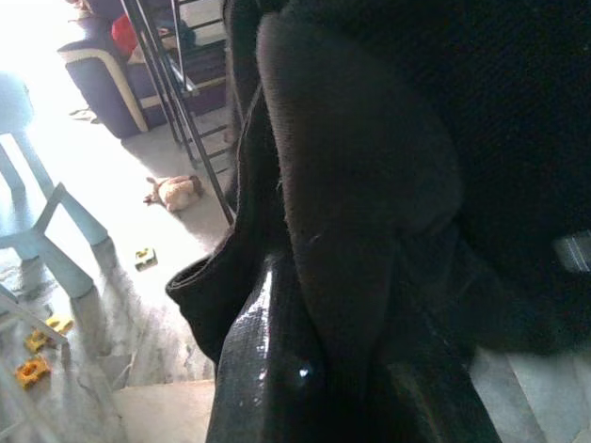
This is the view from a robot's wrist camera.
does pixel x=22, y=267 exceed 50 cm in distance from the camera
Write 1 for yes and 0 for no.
1
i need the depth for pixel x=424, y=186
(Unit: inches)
Approx. 2.6 in
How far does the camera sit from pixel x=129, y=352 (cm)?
Approx. 92.1 cm
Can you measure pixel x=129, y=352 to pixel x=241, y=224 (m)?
Approx. 0.969 m
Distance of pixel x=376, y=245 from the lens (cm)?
Approx. 5.9 cm
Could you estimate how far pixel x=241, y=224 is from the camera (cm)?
Approx. 9.5 cm
